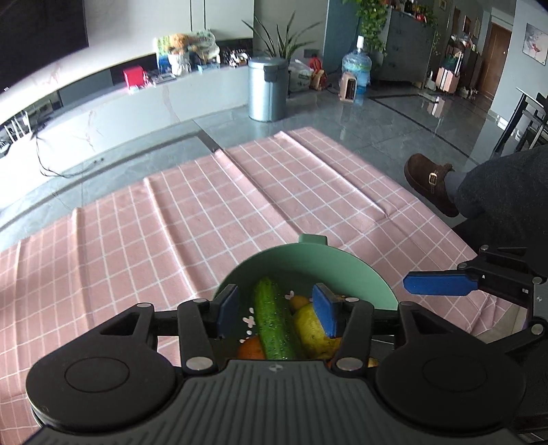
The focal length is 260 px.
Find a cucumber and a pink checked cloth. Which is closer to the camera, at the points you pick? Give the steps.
Cucumber: at (278, 337), depth ~ 22.1 cm
Pink checked cloth: at (160, 241), depth ~ 37.3 cm
Comparison: 22.1 < 37.3
Closer to the camera: cucumber
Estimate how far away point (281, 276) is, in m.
0.30
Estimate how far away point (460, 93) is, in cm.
314.0
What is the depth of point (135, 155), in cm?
126.1
